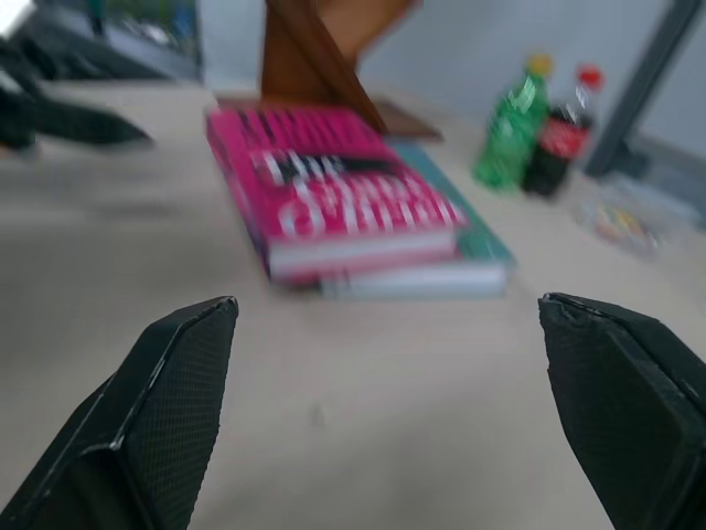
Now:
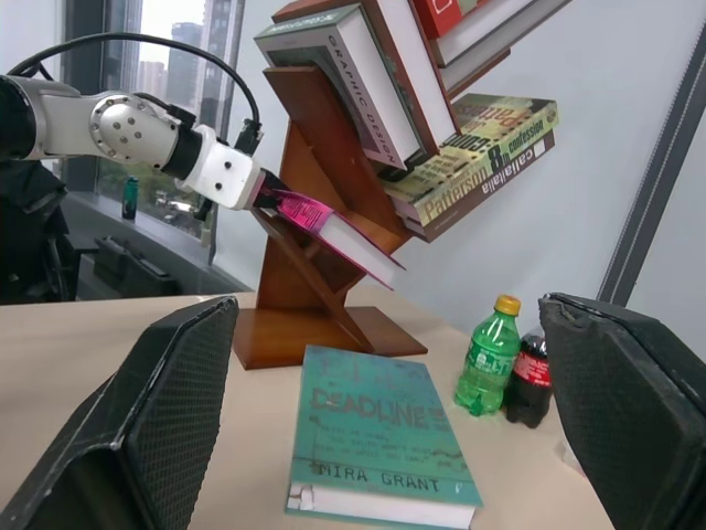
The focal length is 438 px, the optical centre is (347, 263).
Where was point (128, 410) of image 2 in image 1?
on the gripper
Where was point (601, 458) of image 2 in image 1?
on the gripper
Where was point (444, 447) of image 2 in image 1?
[468, 207]
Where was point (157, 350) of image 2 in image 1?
on the gripper
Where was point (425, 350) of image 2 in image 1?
[442, 139]
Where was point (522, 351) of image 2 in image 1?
[551, 121]
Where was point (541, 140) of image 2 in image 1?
out of view
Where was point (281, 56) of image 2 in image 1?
out of view
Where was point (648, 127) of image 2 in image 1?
out of view
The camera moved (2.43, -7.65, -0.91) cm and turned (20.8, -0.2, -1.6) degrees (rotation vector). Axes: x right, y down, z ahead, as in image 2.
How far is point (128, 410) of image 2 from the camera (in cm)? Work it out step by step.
In image 1: it moves with the camera, so can't triangulate
Depth by eye ≈ 6.2 cm
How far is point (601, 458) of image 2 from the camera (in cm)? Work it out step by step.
In image 1: it moves with the camera, so can't triangulate
Depth by eye ≈ 7.6 cm
